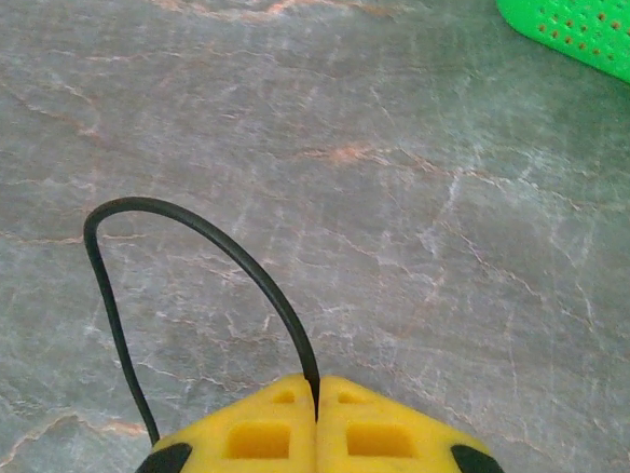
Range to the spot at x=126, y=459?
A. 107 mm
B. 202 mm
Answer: B
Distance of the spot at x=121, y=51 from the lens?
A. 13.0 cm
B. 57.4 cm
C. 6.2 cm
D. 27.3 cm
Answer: D
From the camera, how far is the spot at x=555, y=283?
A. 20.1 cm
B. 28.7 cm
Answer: A
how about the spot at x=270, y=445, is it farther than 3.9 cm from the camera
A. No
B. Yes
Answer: B
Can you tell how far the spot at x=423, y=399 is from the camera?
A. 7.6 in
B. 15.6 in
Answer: A
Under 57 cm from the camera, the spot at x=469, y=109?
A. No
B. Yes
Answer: B
